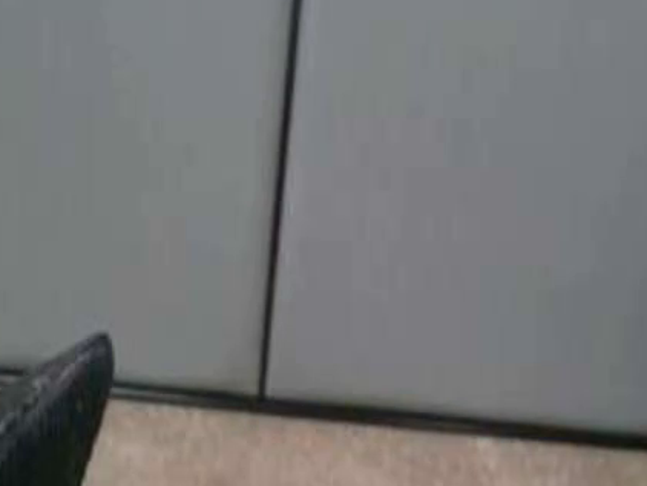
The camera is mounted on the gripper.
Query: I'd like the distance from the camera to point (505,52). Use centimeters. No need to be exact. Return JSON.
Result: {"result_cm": 57}
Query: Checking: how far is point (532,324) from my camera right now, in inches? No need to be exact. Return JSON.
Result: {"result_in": 26}
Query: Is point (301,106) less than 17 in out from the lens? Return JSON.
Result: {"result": false}
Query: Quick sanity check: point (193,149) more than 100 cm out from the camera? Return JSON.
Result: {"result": false}
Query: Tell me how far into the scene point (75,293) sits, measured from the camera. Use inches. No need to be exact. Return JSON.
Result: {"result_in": 25}
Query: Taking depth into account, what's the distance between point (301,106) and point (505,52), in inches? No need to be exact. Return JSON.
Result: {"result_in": 6}
